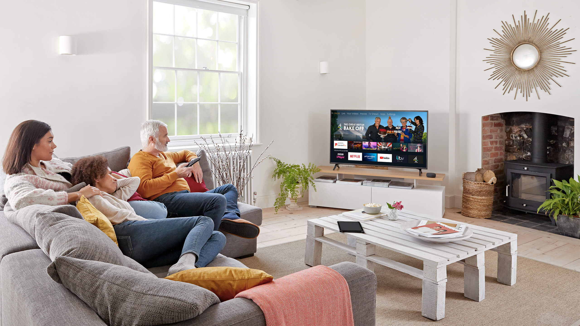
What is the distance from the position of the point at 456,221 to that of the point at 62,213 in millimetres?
2459

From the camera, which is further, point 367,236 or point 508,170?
point 508,170

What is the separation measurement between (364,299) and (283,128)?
12.2ft

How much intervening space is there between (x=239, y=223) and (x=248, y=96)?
2350mm

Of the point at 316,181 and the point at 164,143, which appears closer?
the point at 164,143

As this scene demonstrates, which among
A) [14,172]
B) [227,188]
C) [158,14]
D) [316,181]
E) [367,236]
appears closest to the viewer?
[14,172]

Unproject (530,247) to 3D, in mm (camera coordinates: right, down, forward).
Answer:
(2038, 713, 3520)

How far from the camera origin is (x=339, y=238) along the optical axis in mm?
3777

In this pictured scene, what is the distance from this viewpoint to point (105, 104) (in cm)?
381

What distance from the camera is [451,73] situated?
487cm

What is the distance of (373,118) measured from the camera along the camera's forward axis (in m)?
4.85

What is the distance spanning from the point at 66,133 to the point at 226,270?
2.92 metres

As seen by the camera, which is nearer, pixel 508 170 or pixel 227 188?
pixel 227 188

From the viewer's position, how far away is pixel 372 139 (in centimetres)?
489

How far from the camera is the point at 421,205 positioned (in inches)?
178

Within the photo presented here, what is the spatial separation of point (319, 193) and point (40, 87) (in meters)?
3.06

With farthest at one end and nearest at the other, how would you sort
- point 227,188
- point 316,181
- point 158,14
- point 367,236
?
1. point 316,181
2. point 158,14
3. point 227,188
4. point 367,236

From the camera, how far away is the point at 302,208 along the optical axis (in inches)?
197

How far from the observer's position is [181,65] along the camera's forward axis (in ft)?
14.5

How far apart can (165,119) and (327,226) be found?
2.31 meters

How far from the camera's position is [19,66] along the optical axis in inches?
133

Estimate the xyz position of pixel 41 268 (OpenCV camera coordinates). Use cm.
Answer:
(-81, 34, 135)

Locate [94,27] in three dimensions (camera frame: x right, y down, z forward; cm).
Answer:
(-174, -120, 370)
